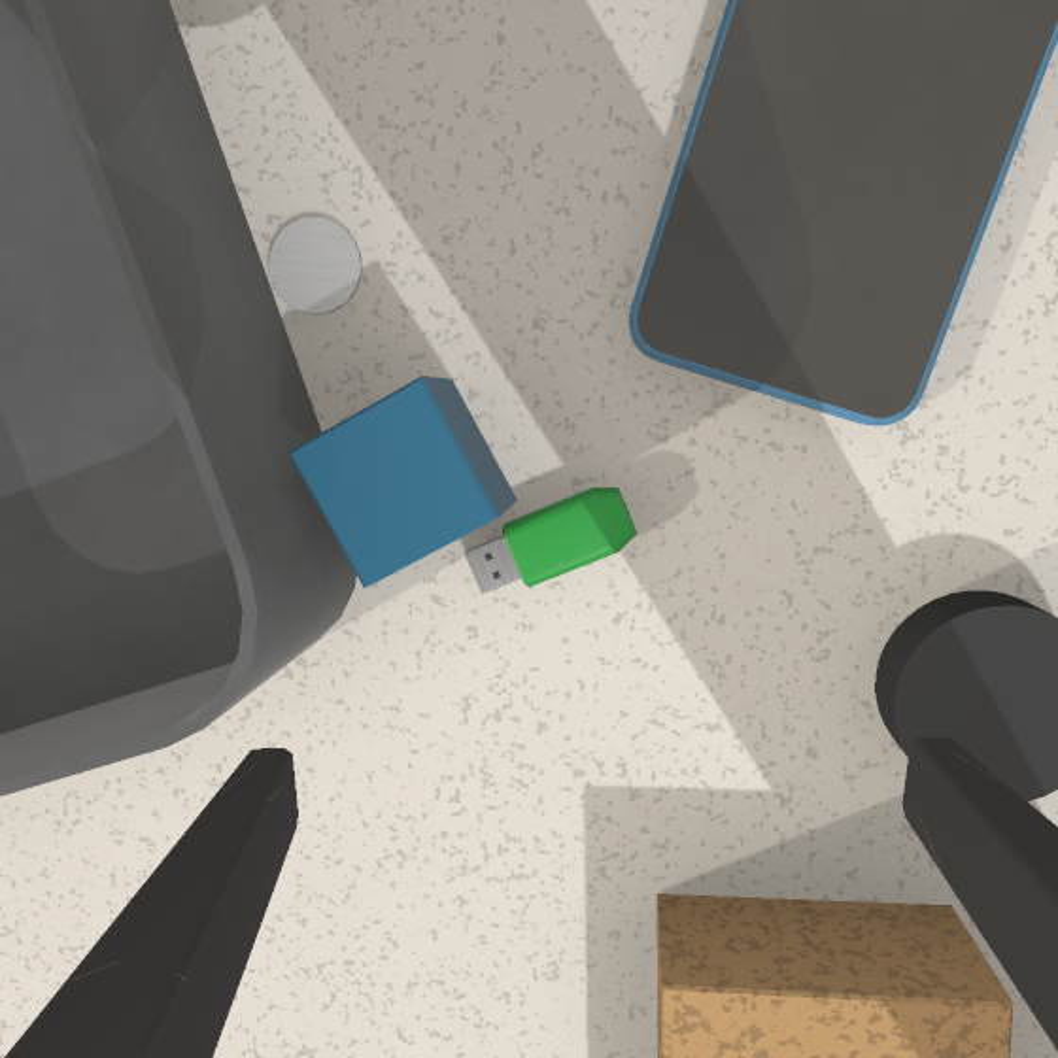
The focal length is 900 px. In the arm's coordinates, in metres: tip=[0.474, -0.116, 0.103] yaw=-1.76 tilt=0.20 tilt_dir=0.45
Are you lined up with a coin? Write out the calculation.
Coin: at (316, 265)
Spot straight below the gripper: (616, 585)
Offset right in the image ≈ -0.077 m
Offset up in the image ≈ 0.085 m
Image right, in the arm's axes = (cos(yaw), sin(yaw)) = (cos(-1.76), sin(-1.76)) = (-0.188, -0.982)
Image up, in the arm's axes = (-sin(yaw), cos(yaw)) = (0.982, -0.188)
Move = offset right × image right + offset up × image up = -0.077 × (-0.188, -0.982) + 0.085 × (0.982, -0.188) = (0.098, 0.060) m
New position = tip + move = (0.474, -0.116) + (0.098, 0.060) = (0.572, -0.056) m
Length of the move = √(0.098² + 0.060²) = 0.115 m
Lined up (within 0.02 m)? 0.115 ≥ 0.02, so no
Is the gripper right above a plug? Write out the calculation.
Plug: at (554, 539)
Spot straight below the gripper: (616, 585)
Offset right in the image ≈ -0.016 m
Offset up in the image ≈ 0.013 m
Image right, in the arm's axes = (cos(yaw), sin(yaw)) = (cos(-1.76), sin(-1.76)) = (-0.188, -0.982)
Image up, in the arm's axes = (-sin(yaw), cos(yaw)) = (0.982, -0.188)
Move = offset right × image right + offset up × image up = -0.016 × (-0.188, -0.982) + 0.013 × (0.982, -0.188) = (0.016, 0.013) m
New position = tip + move = (0.474, -0.116) + (0.016, 0.013) = (0.490, -0.103) m
Length of the move = √(0.016² + 0.013²) = 0.021 m
Lined up (within 0.02 m)? 0.021 ≥ 0.02, so no
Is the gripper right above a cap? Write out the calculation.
Cap: at (977, 684)
Spot straight below the gripper: (616, 585)
Offset right in the image ≈ 0.086 m
Offset up in the image ≈ -0.020 m
Image right, in the arm's axes = (cos(yaw), sin(yaw)) = (cos(-1.76), sin(-1.76)) = (-0.188, -0.982)
Image up, in the arm's axes = (-sin(yaw), cos(yaw)) = (0.982, -0.188)
Move = offset right × image right + offset up × image up = 0.086 × (-0.188, -0.982) + (-0.020) × (0.982, -0.188) = (-0.036, -0.081) m
New position = tip + move = (0.474, -0.116) + (-0.036, -0.081) = (0.438, -0.197) m
Length of the move = √((-0.036)² + (-0.081)²) = 0.089 m
Lined up (within 0.02 m)? 0.089 ≥ 0.02, so no
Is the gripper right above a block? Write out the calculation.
Block: at (403, 477)
Spot straight below the gripper: (616, 585)
Offset right in the image ≈ -0.048 m
Offset up in the image ≈ 0.032 m
Image right, in the arm's axes = (cos(yaw), sin(yaw)) = (cos(-1.76), sin(-1.76)) = (-0.188, -0.982)
Image up, in the arm's axes = (-sin(yaw), cos(yaw)) = (0.982, -0.188)
Move = offset right × image right + offset up × image up = -0.048 × (-0.188, -0.982) + 0.032 × (0.982, -0.188) = (0.040, 0.041) m
New position = tip + move = (0.474, -0.116) + (0.040, 0.041) = (0.514, -0.075) m
Length of the move = √(0.040² + 0.041²) = 0.057 m
Lined up (within 0.02 m)? 0.057 ≥ 0.02, so no
